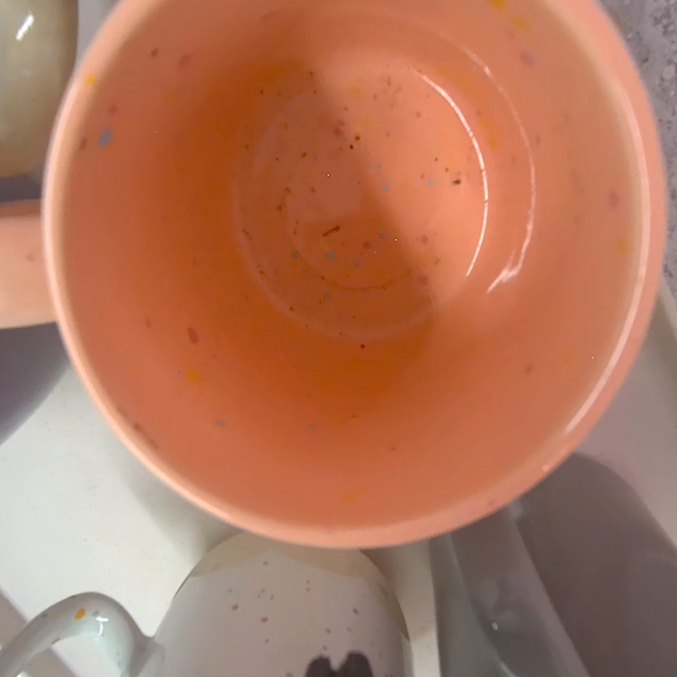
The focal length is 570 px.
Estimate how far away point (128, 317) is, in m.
0.101
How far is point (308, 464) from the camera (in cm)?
11.3
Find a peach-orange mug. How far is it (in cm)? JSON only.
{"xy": [335, 251], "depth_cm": 16.5}
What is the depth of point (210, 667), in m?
0.145
